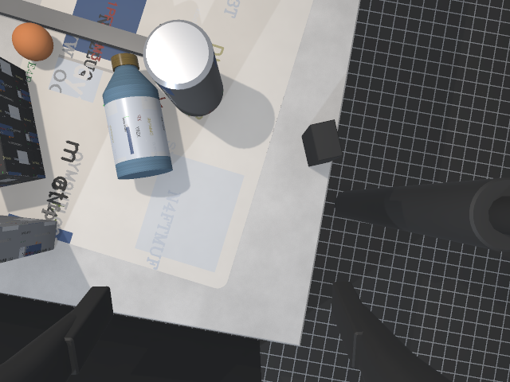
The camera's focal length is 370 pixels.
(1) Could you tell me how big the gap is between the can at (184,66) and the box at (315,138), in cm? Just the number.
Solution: 10.9
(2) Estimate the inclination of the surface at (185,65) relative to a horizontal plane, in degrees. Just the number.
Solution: 0
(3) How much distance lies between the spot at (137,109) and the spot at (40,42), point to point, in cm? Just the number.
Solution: 15.0
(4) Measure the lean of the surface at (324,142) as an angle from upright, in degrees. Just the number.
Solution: 90
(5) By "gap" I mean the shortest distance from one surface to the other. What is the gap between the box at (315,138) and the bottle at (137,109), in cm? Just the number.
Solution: 16.0
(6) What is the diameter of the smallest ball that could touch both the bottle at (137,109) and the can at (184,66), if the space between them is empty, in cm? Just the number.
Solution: 1.0
